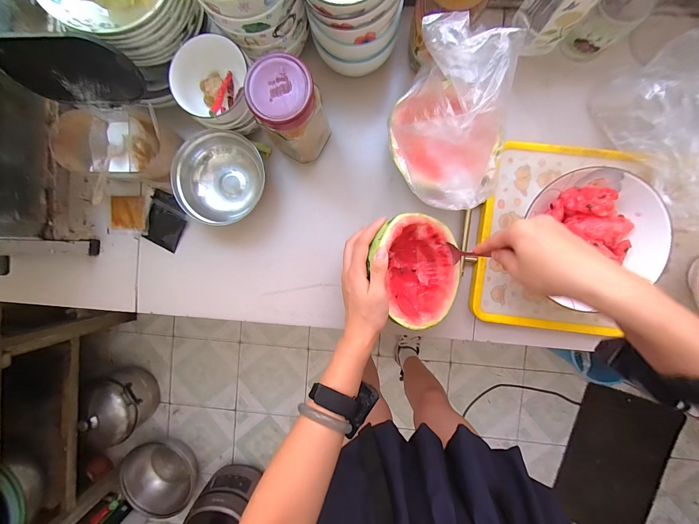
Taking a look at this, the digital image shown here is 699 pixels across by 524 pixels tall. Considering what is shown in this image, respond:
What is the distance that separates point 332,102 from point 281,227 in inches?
8.96

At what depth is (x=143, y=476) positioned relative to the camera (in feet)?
4.043

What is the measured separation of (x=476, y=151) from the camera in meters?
0.381

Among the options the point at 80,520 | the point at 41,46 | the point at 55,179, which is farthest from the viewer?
the point at 80,520

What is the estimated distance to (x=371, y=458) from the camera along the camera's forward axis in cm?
50.5

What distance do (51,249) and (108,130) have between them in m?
0.197

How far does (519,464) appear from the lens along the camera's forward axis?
1.628 feet

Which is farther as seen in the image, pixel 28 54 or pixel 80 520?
pixel 80 520

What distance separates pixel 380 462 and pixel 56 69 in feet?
2.343

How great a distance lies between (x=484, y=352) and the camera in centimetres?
117.7

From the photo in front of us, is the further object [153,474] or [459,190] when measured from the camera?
[153,474]

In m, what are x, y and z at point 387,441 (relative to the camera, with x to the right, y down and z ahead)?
(0.065, 0.312, 0.516)

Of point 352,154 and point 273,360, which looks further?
point 273,360

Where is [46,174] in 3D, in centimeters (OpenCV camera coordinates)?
(-44.2, -12.8, 43.3)

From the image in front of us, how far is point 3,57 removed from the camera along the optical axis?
1.157ft

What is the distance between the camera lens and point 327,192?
504mm

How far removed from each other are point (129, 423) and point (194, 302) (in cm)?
95.9

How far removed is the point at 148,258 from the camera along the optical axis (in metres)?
0.525

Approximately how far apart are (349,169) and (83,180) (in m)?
0.455

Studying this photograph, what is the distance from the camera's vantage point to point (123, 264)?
53.2cm

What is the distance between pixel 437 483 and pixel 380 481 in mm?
91

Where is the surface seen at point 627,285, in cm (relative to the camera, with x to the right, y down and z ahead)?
(22.4, 1.9, 23.9)

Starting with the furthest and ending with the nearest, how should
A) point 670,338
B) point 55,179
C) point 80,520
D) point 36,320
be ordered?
point 80,520
point 36,320
point 55,179
point 670,338
